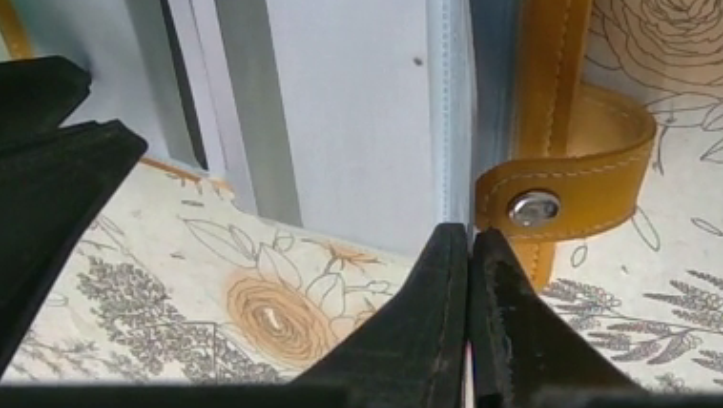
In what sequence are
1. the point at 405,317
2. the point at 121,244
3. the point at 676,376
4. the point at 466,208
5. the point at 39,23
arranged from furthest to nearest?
the point at 121,244 > the point at 39,23 > the point at 676,376 > the point at 466,208 > the point at 405,317

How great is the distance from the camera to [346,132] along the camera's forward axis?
0.186 meters

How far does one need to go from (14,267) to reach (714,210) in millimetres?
156

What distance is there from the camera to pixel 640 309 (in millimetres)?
192

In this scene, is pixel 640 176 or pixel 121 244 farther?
pixel 121 244

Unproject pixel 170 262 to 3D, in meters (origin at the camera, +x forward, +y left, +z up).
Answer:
(0.277, 0.060, -0.018)

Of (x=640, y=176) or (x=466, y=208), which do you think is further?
(x=466, y=208)

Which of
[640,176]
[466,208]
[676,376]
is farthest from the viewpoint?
[676,376]

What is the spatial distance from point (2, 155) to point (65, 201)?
0.060 ft

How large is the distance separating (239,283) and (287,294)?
0.057ft

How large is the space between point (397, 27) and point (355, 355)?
3.46 inches

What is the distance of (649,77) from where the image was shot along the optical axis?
154 mm

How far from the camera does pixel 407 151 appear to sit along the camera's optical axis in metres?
0.180

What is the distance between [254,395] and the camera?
0.116ft

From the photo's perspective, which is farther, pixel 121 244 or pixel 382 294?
pixel 121 244

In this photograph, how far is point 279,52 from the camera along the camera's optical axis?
7.12 inches

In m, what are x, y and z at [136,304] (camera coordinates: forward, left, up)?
(0.304, 0.077, -0.034)

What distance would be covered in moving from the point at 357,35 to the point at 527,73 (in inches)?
1.39

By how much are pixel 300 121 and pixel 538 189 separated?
63 millimetres

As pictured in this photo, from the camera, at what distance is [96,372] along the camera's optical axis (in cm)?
35.5

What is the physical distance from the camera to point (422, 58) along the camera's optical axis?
0.533 ft

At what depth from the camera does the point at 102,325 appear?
326 millimetres

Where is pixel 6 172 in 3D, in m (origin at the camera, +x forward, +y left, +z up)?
(0.188, 0.075, 0.007)
